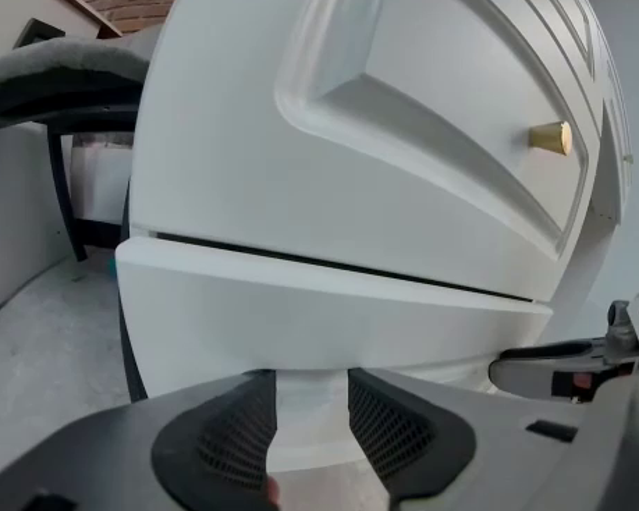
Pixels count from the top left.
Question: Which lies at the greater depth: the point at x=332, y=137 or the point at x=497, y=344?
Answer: point at x=497, y=344

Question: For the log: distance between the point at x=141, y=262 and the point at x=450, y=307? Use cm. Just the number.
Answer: 16.5

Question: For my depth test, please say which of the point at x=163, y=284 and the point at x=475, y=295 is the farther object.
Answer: point at x=475, y=295

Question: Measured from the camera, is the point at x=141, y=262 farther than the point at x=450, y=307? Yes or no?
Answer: no

